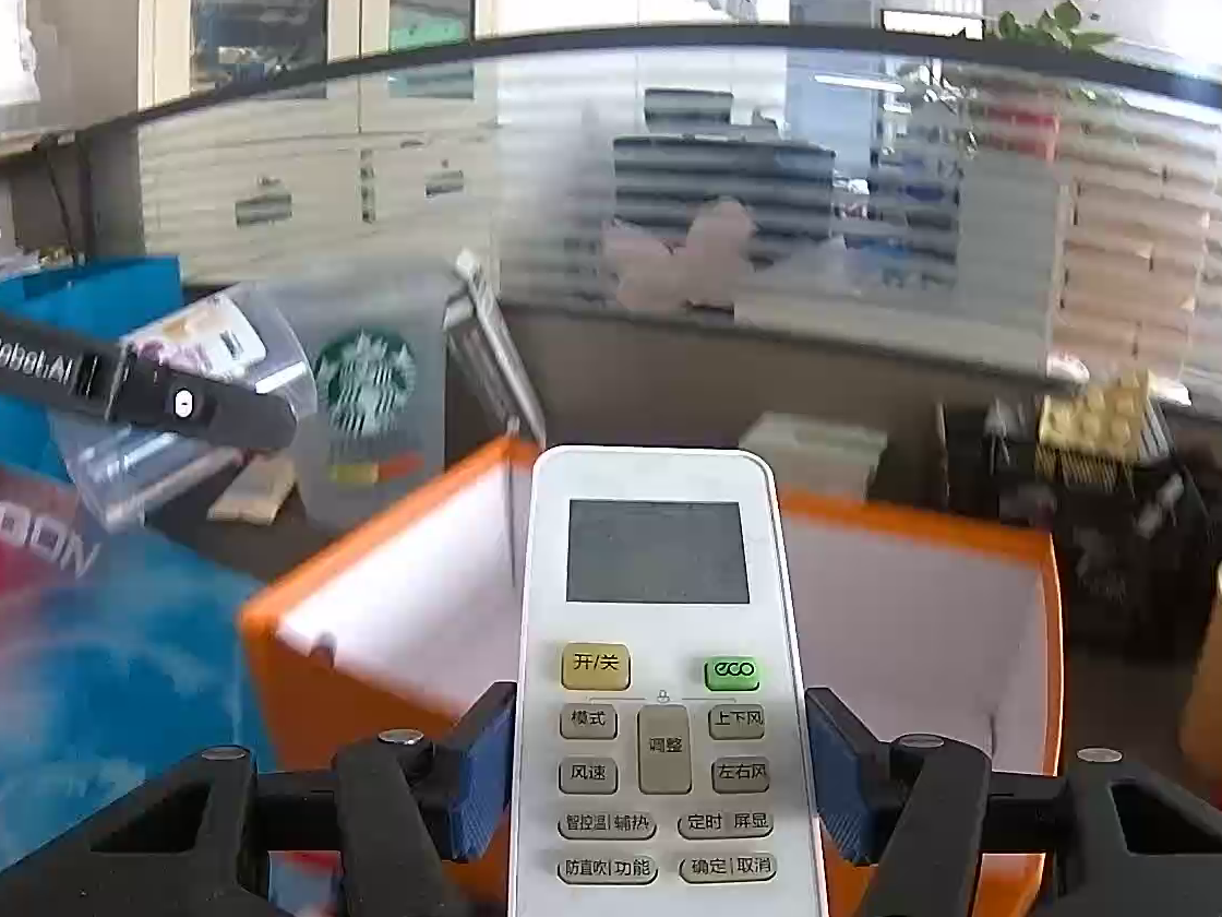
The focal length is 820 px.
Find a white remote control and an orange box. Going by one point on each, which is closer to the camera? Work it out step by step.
White remote control: at (665, 786), depth ≈ 11.5 cm
Orange box: at (932, 619), depth ≈ 37.0 cm
Compare the depths: 11.5 < 37.0
Closer: white remote control
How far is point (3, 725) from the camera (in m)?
0.334
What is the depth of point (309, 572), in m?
0.305
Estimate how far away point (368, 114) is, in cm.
62.1
